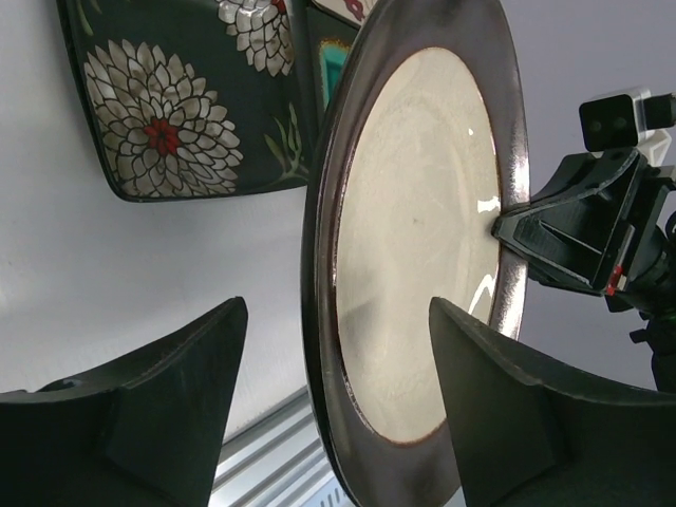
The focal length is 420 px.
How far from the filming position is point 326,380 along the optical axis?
0.365 ft

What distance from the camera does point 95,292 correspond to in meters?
0.29

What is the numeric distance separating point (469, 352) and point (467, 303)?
13.5cm

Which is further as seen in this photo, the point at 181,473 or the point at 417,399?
the point at 417,399

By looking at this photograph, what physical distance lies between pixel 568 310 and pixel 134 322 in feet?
2.15

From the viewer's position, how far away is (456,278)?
0.22 m

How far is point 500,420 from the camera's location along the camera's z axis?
0.285ft

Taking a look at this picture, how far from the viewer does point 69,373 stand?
27.7 centimetres

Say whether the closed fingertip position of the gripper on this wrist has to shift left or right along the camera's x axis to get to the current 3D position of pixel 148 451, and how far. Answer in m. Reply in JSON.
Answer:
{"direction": "left", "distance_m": 0.035}

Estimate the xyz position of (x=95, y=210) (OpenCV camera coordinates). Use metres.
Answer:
(-0.176, -0.035, 0.295)

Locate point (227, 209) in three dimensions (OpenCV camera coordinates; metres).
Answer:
(-0.102, -0.045, 0.375)

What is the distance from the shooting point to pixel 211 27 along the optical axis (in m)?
0.35

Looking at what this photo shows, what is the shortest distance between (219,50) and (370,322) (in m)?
0.32

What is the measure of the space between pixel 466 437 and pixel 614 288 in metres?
0.22

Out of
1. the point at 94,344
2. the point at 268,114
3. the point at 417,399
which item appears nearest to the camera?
the point at 417,399

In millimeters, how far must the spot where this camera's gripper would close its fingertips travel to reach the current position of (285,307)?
275

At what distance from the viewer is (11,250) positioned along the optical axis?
0.26 m

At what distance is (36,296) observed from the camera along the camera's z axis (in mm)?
267

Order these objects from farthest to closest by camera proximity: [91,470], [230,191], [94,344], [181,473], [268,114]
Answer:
[268,114]
[230,191]
[94,344]
[181,473]
[91,470]

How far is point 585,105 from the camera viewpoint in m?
0.32

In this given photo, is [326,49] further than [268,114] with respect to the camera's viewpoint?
Yes

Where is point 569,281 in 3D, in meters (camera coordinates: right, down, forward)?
(0.155, 0.015, 0.277)

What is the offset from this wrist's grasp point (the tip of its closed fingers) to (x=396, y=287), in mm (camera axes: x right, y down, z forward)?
(24, -6, 19)

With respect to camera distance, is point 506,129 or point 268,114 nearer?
point 506,129

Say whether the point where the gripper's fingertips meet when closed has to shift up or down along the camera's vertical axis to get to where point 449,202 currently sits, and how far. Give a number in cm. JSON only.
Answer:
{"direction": "up", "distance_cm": 4.6}

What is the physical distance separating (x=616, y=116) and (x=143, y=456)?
367 millimetres

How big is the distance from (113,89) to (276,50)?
16.5 cm
